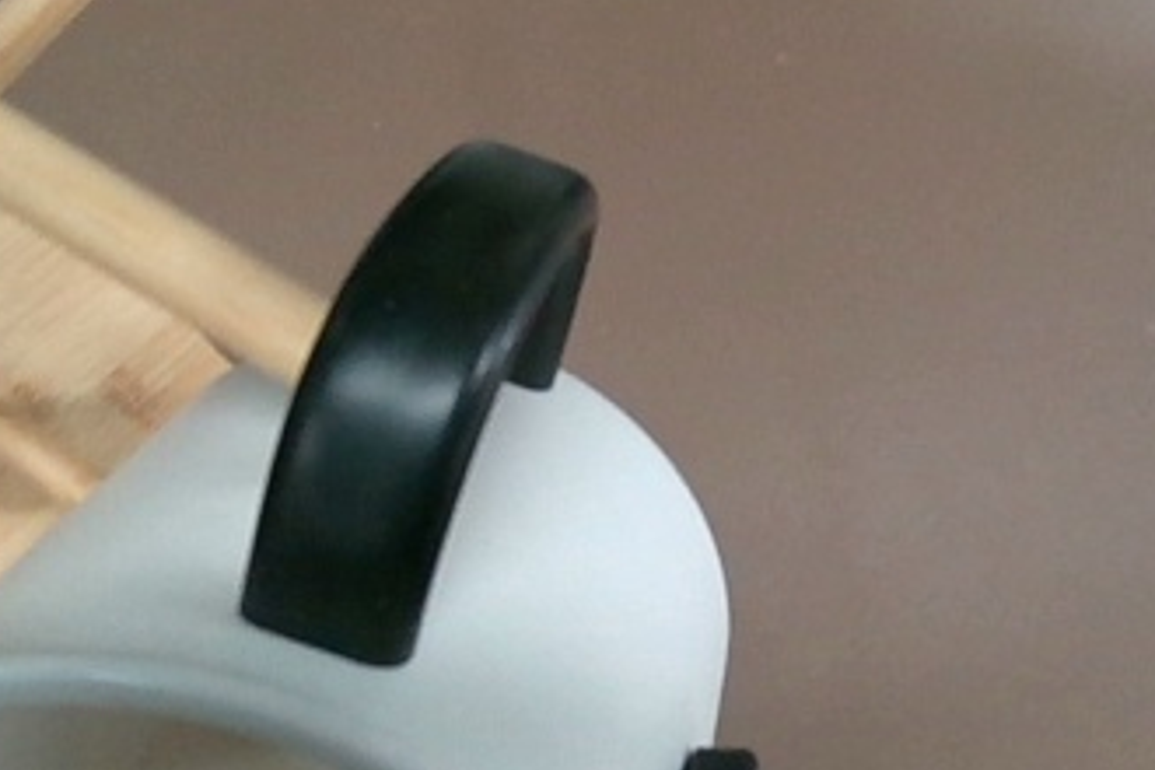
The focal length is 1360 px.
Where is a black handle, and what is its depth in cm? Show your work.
Position in the image: (456, 302)
Edge pixels: (293, 639), (534, 157)
Apparent size = sqrt((534 - 293)^2 + (639 - 157)^2) = 539 px
True size ≈ 5.2 cm
Depth = focal length * true size / apparent size = 1360 * 5.2 / 539 = 13.1 cm
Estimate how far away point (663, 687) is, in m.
0.158
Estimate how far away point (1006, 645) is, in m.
0.558
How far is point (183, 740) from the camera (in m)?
0.195
